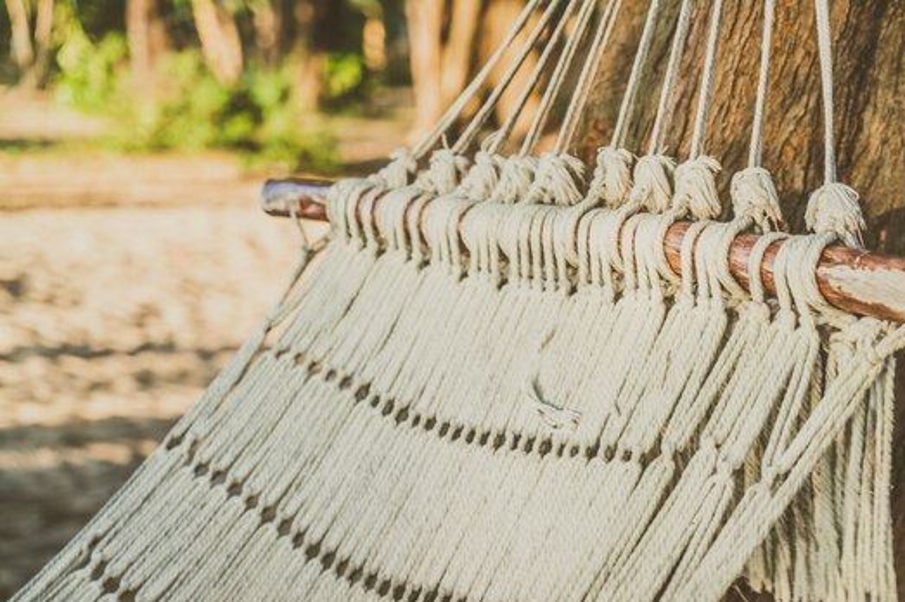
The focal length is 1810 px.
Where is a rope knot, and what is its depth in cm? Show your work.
Pixel: (836, 213)
Endpoints: (815, 191), (864, 246)
Size in pixels = sqrt((864 - 815)^2 + (246 - 191)^2) = 74 px
Real size ≈ 5.8 cm
Depth = focal length * real size / size in pixels = 1810 * 5.8 / 74 = 141.9 cm
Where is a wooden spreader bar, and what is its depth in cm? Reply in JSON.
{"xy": [838, 272], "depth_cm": 136.3}
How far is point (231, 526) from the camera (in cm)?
169.8
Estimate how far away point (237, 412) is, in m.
1.793
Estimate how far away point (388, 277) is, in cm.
177.9
